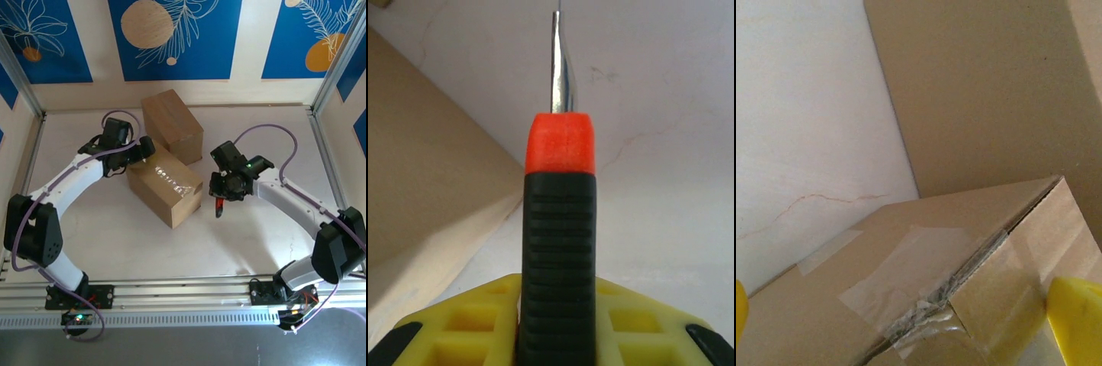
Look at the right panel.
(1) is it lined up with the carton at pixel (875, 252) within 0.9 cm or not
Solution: nope
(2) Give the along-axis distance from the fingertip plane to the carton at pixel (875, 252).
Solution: 4.6 cm along the approach axis.
